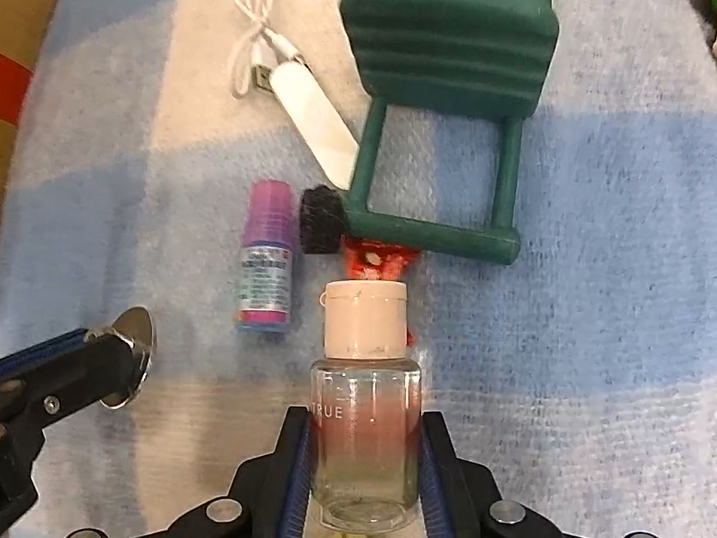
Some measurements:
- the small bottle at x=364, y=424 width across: 2.7 cm
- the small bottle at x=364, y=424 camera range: 10.8 cm
